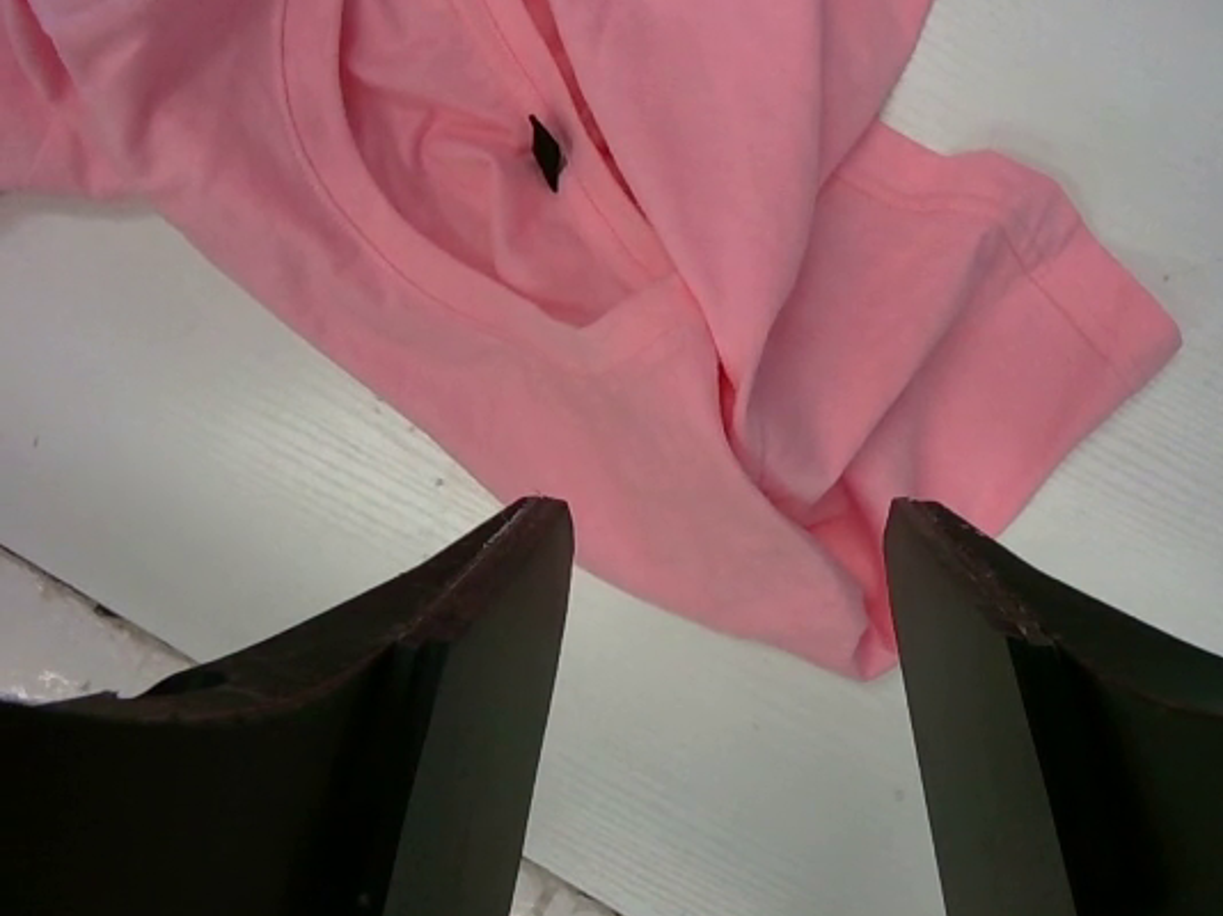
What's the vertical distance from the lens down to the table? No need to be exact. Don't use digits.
Twelve inches.
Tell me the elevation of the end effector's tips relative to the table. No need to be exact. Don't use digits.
Six inches.
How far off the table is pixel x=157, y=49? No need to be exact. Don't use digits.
Two inches.
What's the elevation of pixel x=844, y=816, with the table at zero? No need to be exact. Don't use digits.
Zero inches.
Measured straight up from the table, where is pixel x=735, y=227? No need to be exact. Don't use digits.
Two inches.
